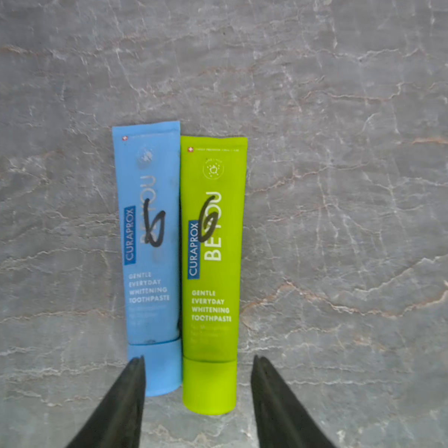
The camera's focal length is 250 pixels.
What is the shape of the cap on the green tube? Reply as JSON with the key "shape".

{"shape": "cylindrical"}

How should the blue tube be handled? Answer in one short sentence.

Grip it gently so that its contents aren't squeezed out.

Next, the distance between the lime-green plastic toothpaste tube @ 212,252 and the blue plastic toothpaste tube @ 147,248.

Close to 1.5 inches.

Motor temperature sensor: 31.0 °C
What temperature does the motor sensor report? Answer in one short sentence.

The motor temperature sensor reads 31.0 °C.

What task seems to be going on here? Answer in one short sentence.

The gripper seems to be moving in to pick up one of the two tubes.

